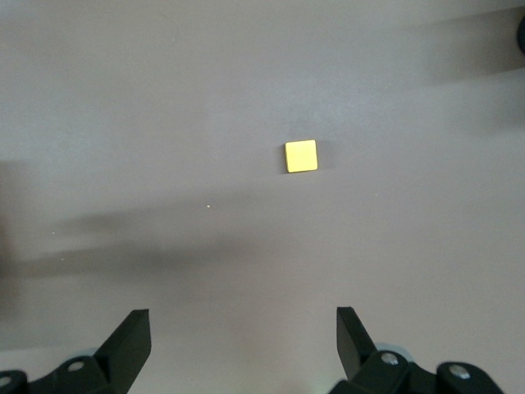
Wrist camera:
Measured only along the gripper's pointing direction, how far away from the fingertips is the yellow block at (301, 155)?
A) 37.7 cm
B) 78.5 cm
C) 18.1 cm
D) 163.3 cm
A)
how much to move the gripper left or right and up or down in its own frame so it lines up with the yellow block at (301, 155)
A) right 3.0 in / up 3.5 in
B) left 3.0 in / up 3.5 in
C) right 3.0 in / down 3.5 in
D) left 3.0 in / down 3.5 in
A)
